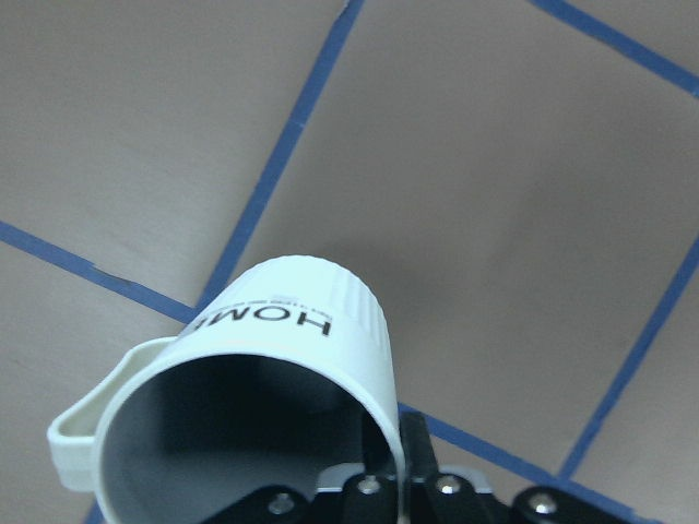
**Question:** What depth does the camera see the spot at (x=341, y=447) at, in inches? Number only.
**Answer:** 7.8

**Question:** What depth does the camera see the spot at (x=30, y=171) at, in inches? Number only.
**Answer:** 10.6

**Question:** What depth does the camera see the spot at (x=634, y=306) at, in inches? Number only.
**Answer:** 11.7

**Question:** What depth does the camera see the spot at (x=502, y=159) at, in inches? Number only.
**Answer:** 11.1

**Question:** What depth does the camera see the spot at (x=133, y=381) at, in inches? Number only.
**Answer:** 5.0

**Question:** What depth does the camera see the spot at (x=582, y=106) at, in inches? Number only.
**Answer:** 11.1

